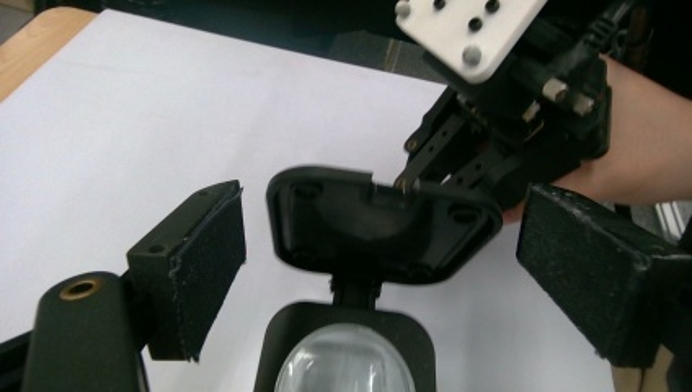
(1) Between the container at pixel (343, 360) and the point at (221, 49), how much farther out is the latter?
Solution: 0.207 m.
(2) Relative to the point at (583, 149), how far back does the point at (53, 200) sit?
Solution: 0.110 m.
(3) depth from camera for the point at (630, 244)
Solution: 0.066 m.
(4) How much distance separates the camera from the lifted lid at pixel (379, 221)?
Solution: 0.113 m.
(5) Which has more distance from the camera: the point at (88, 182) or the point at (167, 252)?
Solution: The point at (88, 182).
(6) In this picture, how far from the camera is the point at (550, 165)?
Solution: 0.149 m.
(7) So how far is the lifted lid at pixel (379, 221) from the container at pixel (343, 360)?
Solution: 0.069 m.
